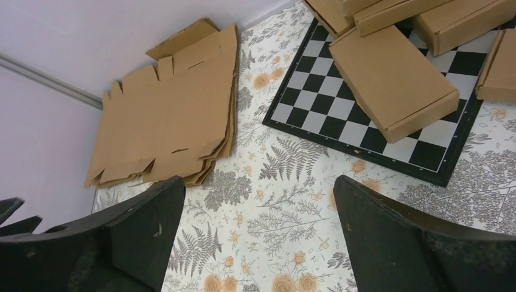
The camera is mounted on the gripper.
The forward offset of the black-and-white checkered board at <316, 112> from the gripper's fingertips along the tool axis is 0.262 m.
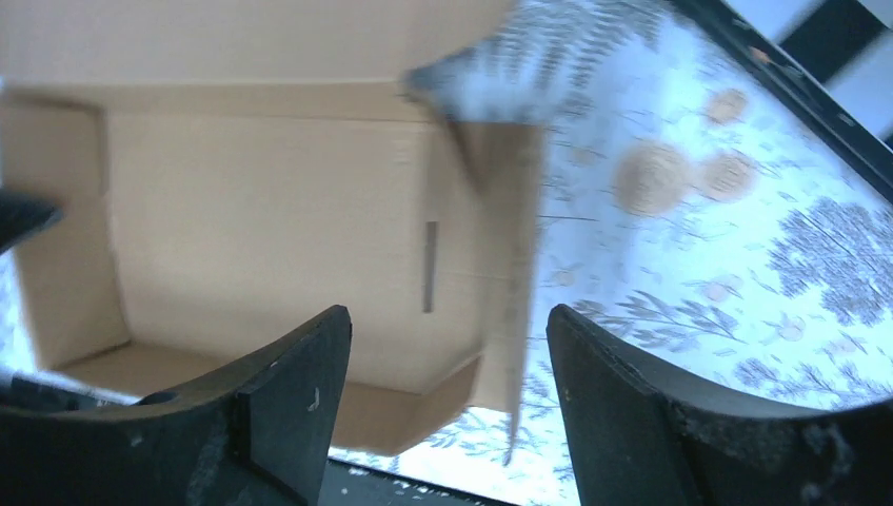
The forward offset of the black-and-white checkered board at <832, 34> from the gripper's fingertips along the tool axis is 0.145 m.
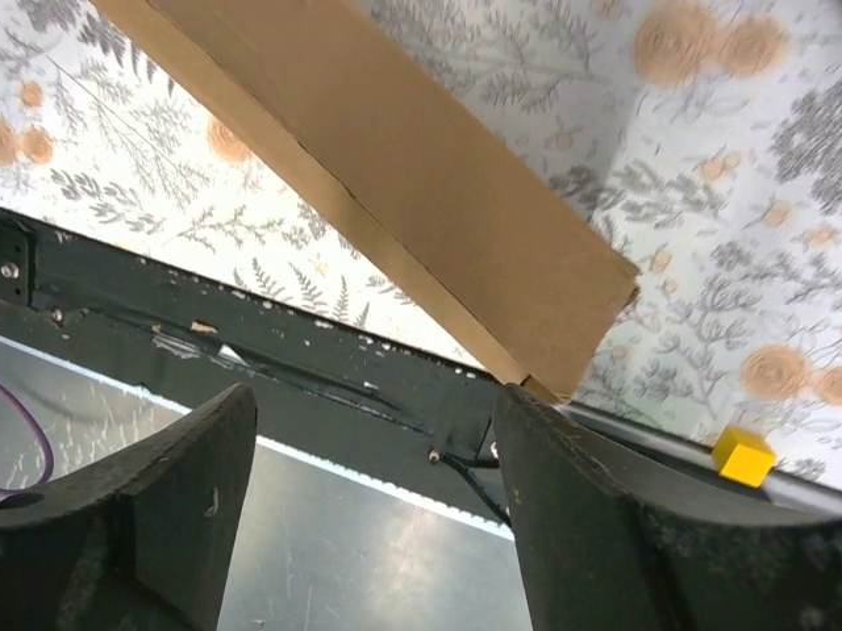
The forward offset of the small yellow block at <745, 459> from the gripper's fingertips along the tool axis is 0.086 m.
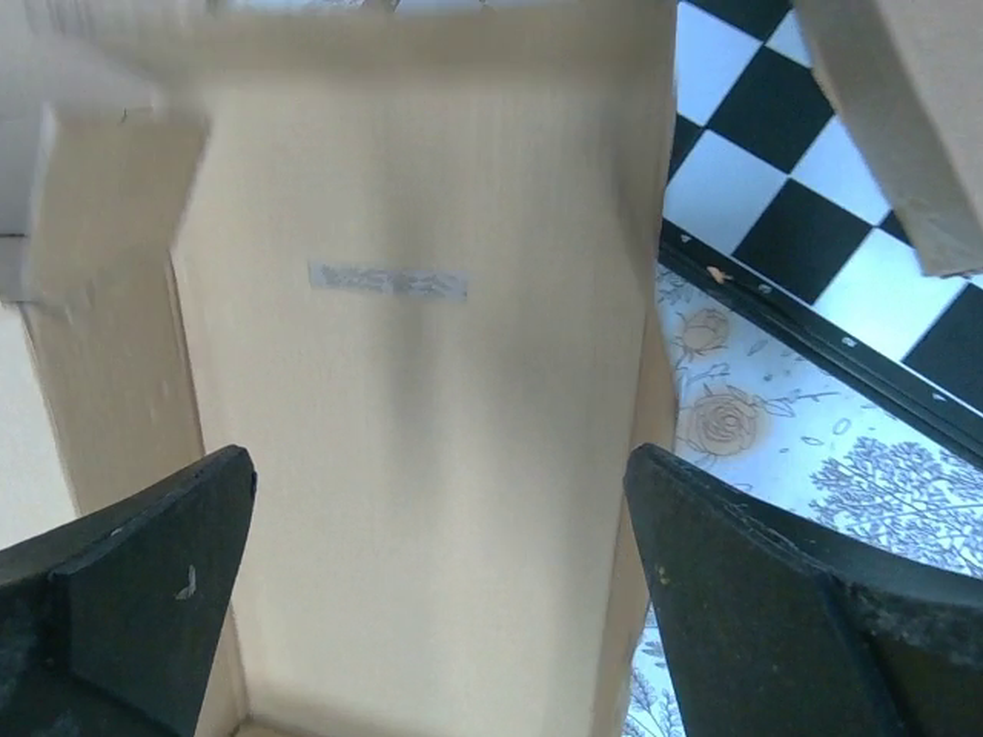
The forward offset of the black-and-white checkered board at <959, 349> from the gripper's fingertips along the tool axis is 0.075 m.
